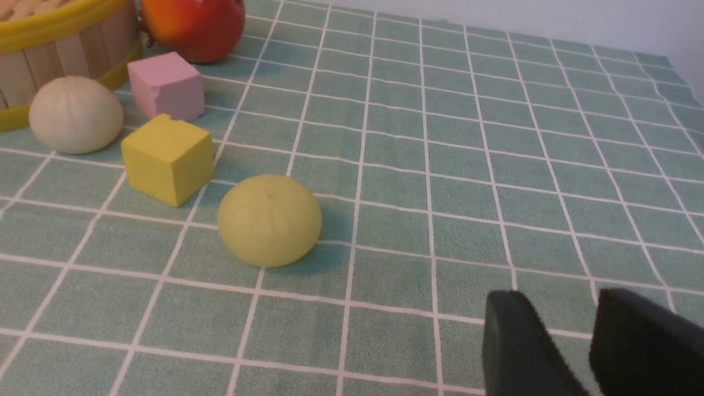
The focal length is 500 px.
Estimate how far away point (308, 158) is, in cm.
34.7
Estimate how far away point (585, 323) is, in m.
0.28
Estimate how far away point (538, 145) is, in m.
0.40
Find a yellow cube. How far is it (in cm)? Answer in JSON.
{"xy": [167, 149], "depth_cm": 28.0}
